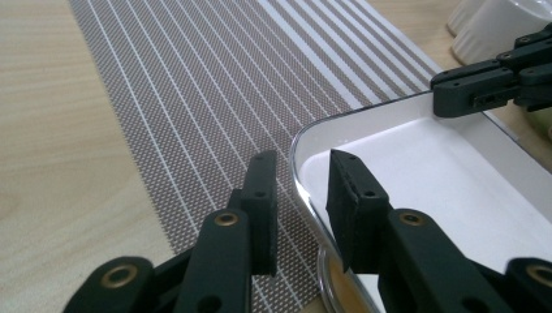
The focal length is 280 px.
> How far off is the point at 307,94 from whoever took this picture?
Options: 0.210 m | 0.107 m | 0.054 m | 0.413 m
0.210 m
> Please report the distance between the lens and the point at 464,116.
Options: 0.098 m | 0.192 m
0.192 m
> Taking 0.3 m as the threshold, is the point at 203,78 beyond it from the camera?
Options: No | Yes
No
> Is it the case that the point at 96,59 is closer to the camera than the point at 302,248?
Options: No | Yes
No
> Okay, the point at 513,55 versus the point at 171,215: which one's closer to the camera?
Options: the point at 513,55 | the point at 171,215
the point at 171,215
